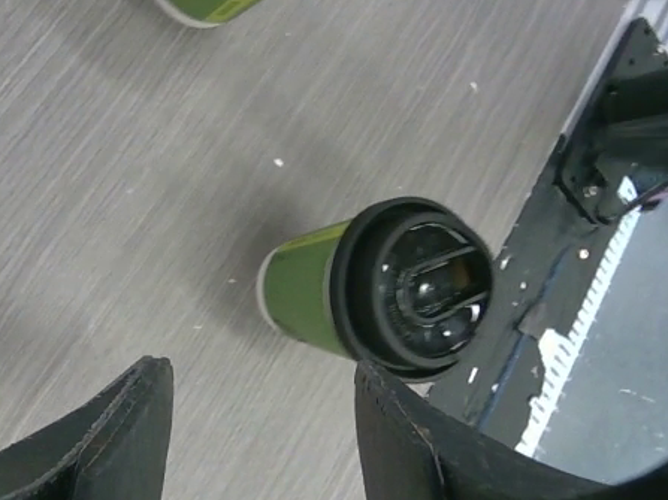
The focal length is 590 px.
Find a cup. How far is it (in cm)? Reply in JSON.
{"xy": [387, 287], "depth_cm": 25.5}
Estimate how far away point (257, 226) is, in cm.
35.9
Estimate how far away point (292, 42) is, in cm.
36.9
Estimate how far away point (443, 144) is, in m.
0.43
